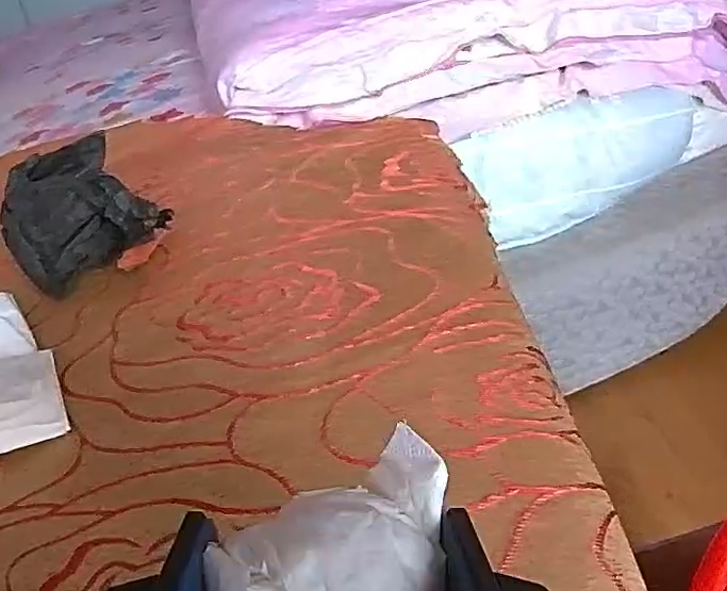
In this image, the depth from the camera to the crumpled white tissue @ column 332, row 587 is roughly 98 mm.
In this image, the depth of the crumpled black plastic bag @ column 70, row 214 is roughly 278 mm.
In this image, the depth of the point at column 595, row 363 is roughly 961 mm.
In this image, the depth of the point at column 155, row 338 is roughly 263 mm.
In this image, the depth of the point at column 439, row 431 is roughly 208 mm.
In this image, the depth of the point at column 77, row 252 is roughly 285 mm.
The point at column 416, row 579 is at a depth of 102 mm.
